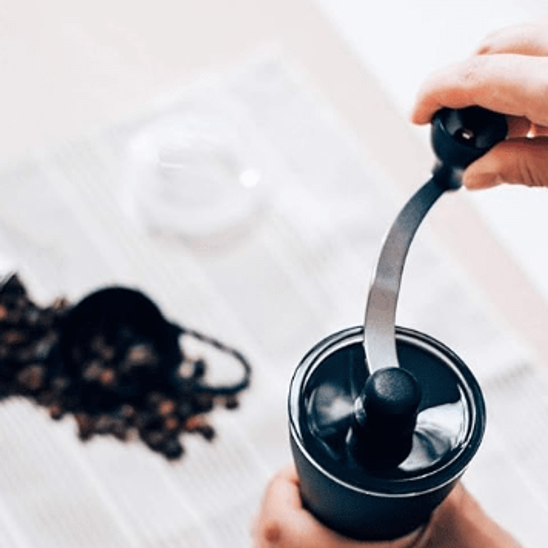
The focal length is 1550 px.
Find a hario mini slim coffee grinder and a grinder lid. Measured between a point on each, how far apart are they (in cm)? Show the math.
Hario mini slim coffee grinder: at (390, 393), depth ≈ 51.9 cm
Grinder lid: at (387, 413), depth ≈ 51.7 cm
Gap across the image ≈ 0.7 cm
Depth gap = 51.9 − 51.7 = 0.2 cm
Distance = √(gap across the image² + depth gap²) = √(0.7² + 0.2²) = 0.7 cm
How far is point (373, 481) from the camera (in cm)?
53.7
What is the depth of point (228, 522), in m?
0.747
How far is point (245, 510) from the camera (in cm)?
75.2
